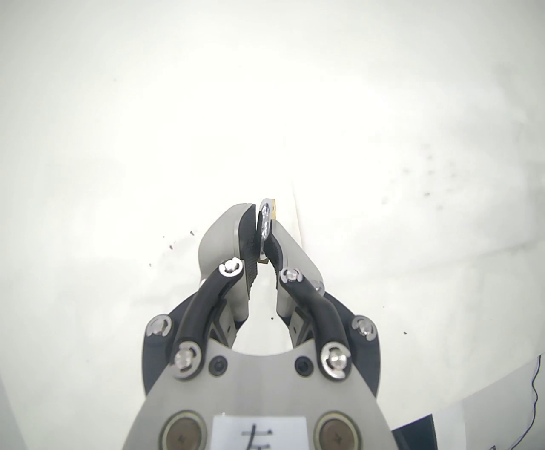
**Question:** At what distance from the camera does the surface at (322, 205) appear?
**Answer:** 20.5cm

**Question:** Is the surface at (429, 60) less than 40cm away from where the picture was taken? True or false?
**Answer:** true

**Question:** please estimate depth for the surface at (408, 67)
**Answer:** 21.9cm

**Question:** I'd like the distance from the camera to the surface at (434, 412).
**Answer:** 21.7cm

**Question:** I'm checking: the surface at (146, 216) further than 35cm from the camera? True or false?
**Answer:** false

